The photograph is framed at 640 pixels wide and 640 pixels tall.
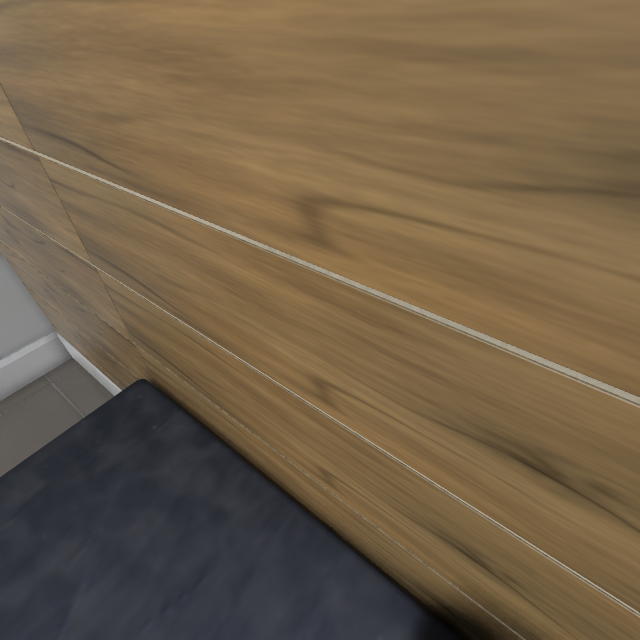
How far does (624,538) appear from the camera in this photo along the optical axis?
0.17 meters

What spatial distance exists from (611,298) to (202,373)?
0.39m

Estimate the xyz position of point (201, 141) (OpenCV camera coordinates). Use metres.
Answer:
(-0.065, -0.099, 0.208)

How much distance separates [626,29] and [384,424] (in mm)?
214

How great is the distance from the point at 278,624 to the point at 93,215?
445mm

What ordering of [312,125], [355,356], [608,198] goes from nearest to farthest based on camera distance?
[608,198], [312,125], [355,356]

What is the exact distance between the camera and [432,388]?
0.20 meters

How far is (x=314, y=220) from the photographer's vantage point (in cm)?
18.7

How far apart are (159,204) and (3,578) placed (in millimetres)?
452

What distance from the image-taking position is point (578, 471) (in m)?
0.17

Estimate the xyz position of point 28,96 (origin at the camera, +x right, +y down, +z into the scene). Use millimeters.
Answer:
(-245, -188, 317)

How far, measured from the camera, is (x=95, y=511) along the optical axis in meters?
0.46

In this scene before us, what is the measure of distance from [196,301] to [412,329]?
214 millimetres

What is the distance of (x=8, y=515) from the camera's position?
46.2 centimetres

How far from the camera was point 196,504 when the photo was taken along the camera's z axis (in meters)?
0.46

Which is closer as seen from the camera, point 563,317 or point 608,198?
point 608,198

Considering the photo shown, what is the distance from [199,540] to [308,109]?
1.506 ft

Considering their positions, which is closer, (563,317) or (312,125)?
(563,317)

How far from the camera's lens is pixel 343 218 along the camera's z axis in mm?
175

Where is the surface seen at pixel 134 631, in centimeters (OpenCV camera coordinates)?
(-18.4, 30.8, 37.4)

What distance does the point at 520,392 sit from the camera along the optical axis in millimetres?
166

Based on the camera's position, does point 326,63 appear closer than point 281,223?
Yes

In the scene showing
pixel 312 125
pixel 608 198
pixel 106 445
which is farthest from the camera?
pixel 106 445
